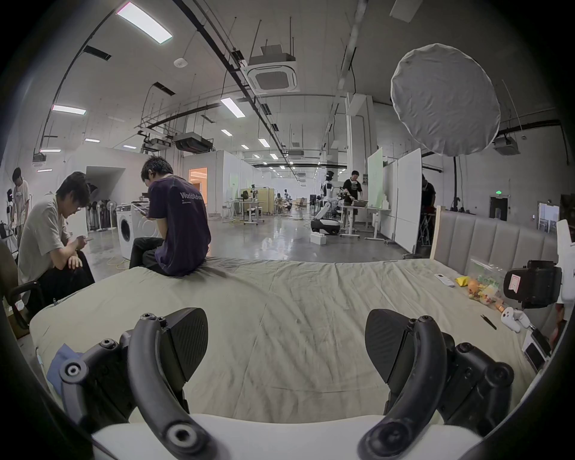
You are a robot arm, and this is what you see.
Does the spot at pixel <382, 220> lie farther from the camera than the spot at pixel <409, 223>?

yep

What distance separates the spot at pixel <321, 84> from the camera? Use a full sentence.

The camera is separated from the spot at pixel <321, 84> by 4.13 m.

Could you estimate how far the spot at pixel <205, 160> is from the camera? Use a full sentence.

In camera coordinates, the spot at pixel <205, 160> has a depth of 6.45 m.

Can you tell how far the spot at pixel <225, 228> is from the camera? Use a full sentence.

From the look of it, the spot at pixel <225, 228> is 4.91 m from the camera.

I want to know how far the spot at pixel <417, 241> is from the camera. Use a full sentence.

From the look of it, the spot at pixel <417, 241> is 2.25 m from the camera.

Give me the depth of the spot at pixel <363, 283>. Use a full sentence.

The picture puts the spot at pixel <363, 283> at a depth of 0.71 m.

